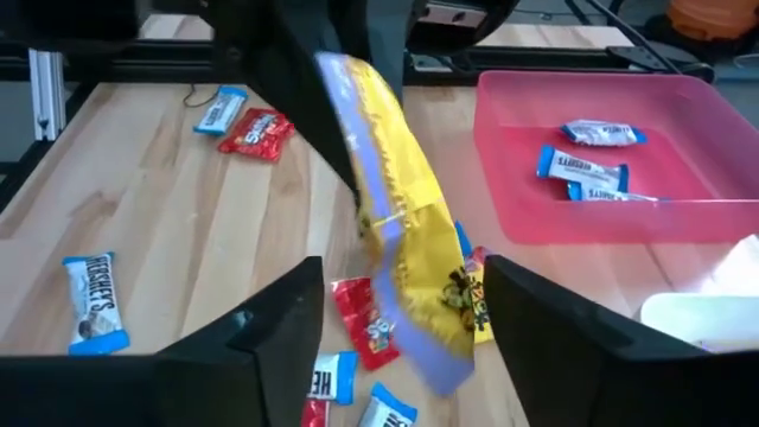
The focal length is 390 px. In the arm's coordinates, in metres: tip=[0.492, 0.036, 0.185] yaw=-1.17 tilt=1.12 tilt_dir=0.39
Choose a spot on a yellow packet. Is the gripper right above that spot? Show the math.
Yellow packet: pixel (409, 231)
Going straight down, the gripper lands at: (414, 276)
Error right in the picture: about -0.003 m
Error up in the picture: about 0.001 m
Picture right, in the arm's axes = (cos(yaw), sin(yaw)) = (cos(-1.17), sin(-1.17)) = (0.390, -0.921)
Picture up, in the arm's axes = (-sin(yaw), cos(yaw)) = (0.921, 0.390)
Move = error right * picture right + error up * picture up = -0.003 * (0.390, -0.921) + 0.001 * (0.921, 0.390) = (0.000, 0.003) m
Target = tip + move = (0.492, 0.036) + (0.000, 0.003) = (0.492, 0.039) m
Length of the move = sqrt(0.000^2 + 0.003^2) = 0.003 m
Lined up (within 0.02 m)? 0.003 < 0.02, so yes
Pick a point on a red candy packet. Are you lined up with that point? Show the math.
Red candy packet: pixel (368, 326)
Going straight down, the gripper lands at: (414, 276)
Error right in the picture: about -0.013 m
Error up in the picture: about 0.072 m (as if seen from straight overhead; perspective puts the point's pixel below the landing spot)
Picture right, in the arm's axes = (cos(yaw), sin(yaw)) = (cos(-1.17), sin(-1.17)) = (0.390, -0.921)
Picture up, in the arm's axes = (-sin(yaw), cos(yaw)) = (0.921, 0.390)
Move = error right * picture right + error up * picture up = -0.013 * (0.390, -0.921) + 0.072 * (0.921, 0.390) = (0.061, 0.040) m
Target = tip + move = (0.492, 0.036) + (0.061, 0.040) = (0.553, 0.076) m
Length of the move = sqrt(0.061^2 + 0.040^2) = 0.073 m
Lined up (within 0.02 m)? 0.073 >= 0.02, so no
